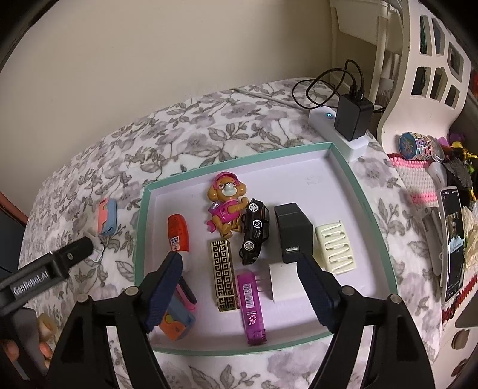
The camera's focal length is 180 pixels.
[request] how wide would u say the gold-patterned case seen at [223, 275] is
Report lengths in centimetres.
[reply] Best guess: 2.3 centimetres.
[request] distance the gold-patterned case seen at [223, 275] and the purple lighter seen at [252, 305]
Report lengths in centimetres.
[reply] It comes to 4.5 centimetres.
